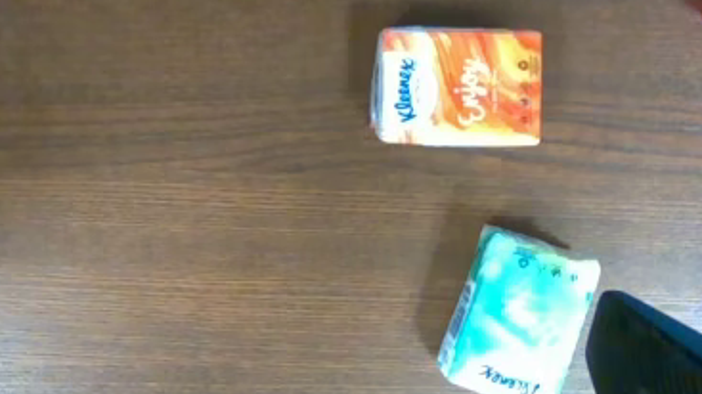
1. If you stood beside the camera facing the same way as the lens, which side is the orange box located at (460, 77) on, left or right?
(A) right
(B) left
A
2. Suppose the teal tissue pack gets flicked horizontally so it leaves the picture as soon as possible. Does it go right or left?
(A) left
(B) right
B
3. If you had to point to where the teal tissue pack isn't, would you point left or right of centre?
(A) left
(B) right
A
